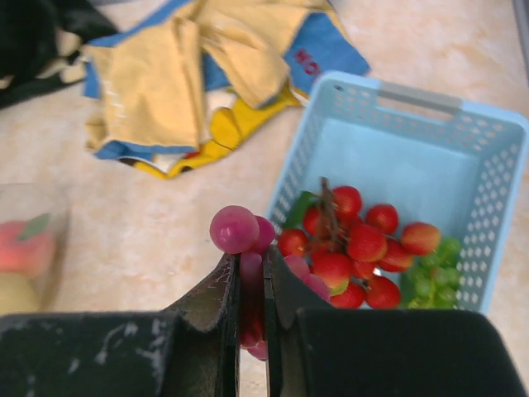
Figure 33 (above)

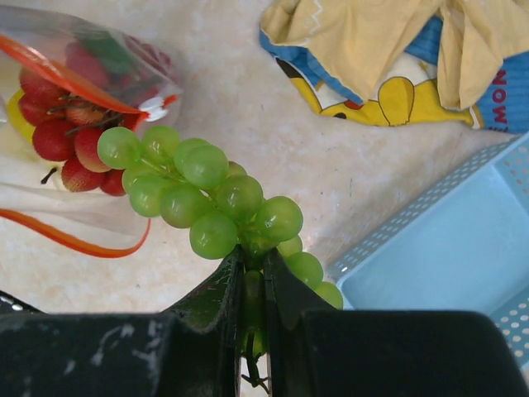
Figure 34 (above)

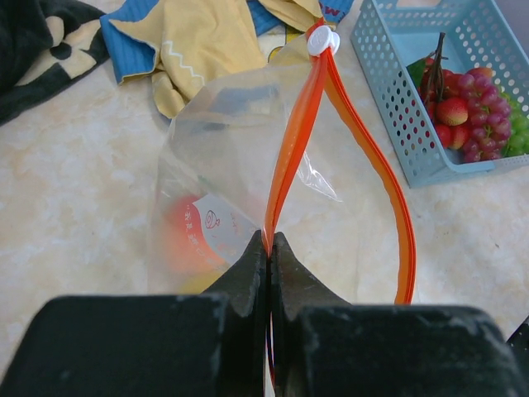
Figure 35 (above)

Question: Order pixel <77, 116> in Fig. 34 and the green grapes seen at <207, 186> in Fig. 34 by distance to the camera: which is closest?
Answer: the green grapes seen at <207, 186> in Fig. 34

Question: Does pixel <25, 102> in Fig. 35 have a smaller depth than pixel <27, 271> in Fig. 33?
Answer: yep

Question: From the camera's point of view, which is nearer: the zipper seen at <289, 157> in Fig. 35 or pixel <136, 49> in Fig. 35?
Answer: the zipper seen at <289, 157> in Fig. 35

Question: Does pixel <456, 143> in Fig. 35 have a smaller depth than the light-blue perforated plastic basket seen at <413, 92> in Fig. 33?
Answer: nope

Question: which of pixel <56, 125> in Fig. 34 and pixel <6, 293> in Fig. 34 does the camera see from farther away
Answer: pixel <6, 293> in Fig. 34

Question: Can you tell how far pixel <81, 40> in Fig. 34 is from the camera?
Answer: 20.5 centimeters

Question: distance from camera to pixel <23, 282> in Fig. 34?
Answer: 39.7 centimeters

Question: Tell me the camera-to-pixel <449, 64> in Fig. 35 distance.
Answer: 53.5 centimeters

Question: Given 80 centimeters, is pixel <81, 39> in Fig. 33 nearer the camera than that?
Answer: yep

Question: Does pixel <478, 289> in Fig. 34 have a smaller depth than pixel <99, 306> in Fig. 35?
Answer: nope

